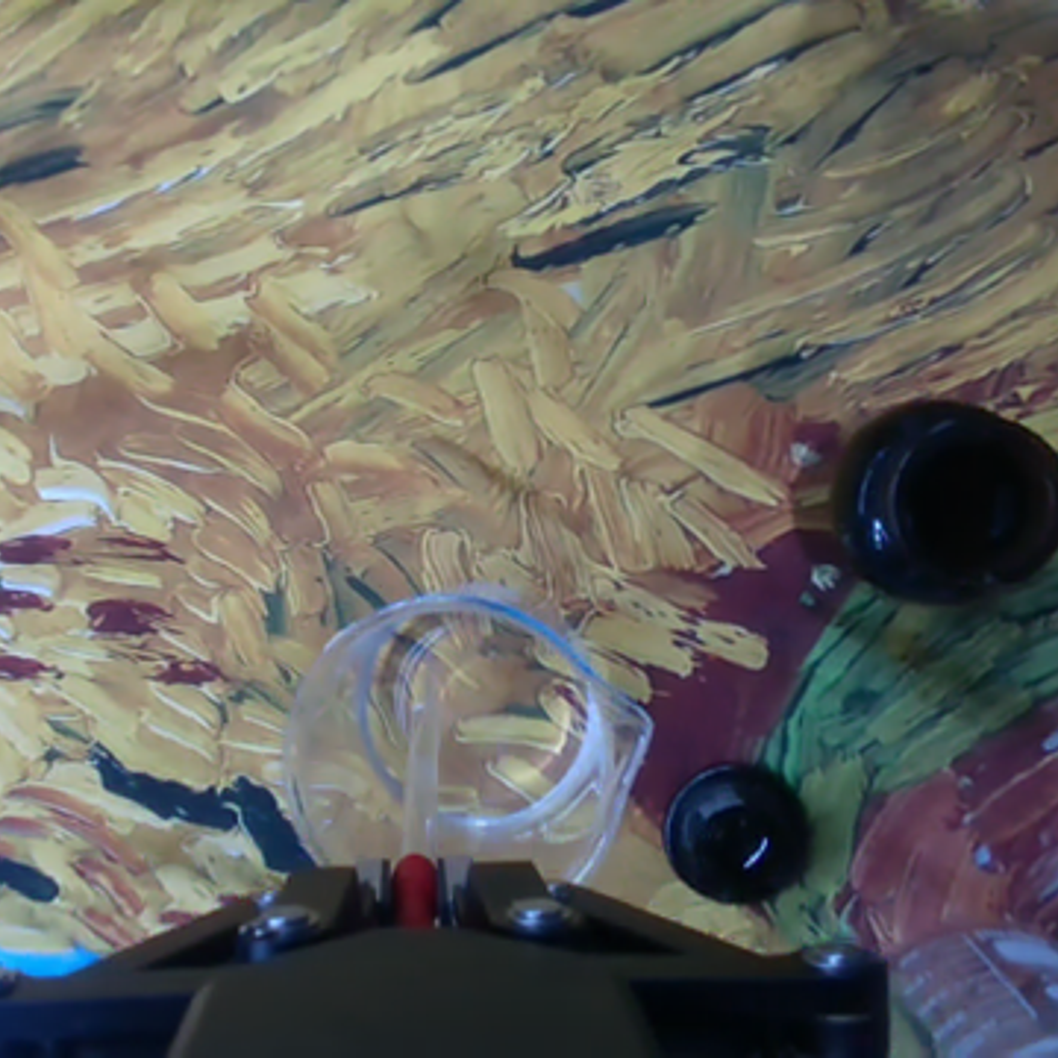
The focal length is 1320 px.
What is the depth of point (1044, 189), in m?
0.416
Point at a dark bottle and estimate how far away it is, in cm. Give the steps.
Pixel: (950, 495)
Edge pixels: (950, 404), (950, 601)
Span in the image = 601 - 404 = 197 px
True span ≈ 4.9 cm
Depth = focal length * true span / span in the image = 1320 * 4.9 / 197 = 32.8 cm
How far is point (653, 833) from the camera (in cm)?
42.9
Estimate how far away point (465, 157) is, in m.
0.434
